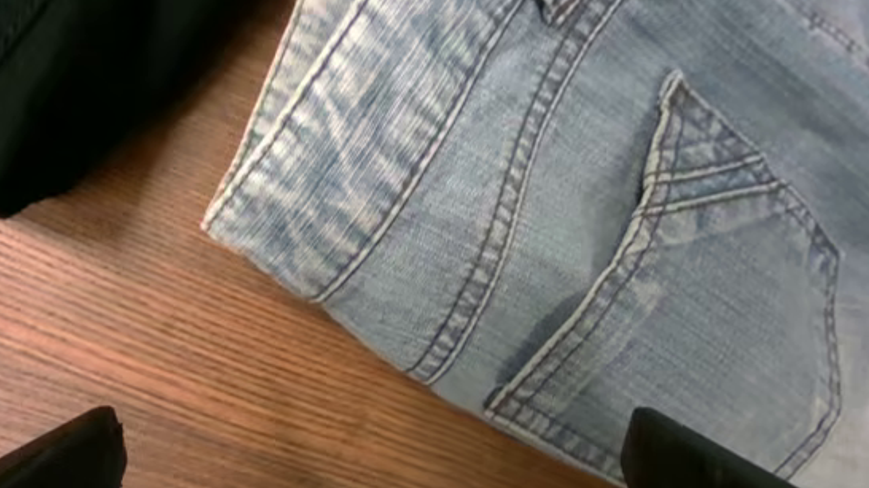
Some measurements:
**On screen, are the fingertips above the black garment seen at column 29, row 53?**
No.

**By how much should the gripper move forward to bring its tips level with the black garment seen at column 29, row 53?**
Around 0.064m.

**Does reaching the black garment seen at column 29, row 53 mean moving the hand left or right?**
Left.

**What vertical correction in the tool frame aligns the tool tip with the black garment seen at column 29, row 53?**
Up: 0.061m.

